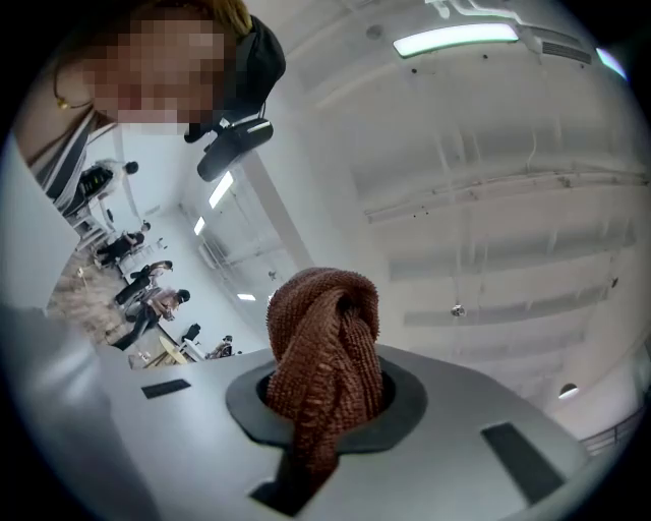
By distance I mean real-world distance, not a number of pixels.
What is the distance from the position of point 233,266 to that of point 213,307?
224.8 cm

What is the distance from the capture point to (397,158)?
1636 millimetres

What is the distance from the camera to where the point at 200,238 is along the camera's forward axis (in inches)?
208.55

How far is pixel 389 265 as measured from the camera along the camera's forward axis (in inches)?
106.25

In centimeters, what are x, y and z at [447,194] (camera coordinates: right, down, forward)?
(143.1, -84.2, 152.5)

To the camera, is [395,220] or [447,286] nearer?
[395,220]

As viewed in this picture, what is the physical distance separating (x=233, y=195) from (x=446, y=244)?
175.99 inches

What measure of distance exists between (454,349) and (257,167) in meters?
5.11

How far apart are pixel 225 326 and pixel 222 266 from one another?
2.69 metres

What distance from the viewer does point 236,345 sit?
5975 mm

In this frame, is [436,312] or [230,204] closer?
[436,312]

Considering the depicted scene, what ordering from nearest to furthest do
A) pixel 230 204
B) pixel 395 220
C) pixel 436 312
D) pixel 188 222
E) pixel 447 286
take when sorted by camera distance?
pixel 395 220
pixel 447 286
pixel 436 312
pixel 230 204
pixel 188 222

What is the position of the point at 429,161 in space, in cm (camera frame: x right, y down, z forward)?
(120.9, -124.1, 147.0)

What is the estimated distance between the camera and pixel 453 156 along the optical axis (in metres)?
1.30

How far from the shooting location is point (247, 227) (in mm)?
3743

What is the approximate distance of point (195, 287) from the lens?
509.4cm

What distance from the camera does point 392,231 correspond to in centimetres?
229.8
